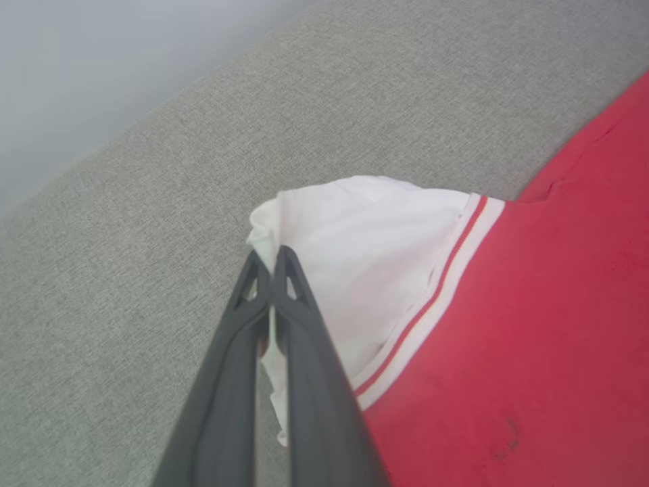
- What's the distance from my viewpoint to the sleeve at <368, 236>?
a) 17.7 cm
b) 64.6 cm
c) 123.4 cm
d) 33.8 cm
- a
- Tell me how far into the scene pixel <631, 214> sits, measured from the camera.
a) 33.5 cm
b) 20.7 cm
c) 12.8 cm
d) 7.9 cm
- b
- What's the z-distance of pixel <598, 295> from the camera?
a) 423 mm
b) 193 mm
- b
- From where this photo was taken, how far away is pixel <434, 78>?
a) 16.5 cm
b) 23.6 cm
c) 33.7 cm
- b
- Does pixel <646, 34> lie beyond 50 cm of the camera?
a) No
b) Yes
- a
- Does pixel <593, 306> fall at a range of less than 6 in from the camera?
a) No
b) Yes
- a
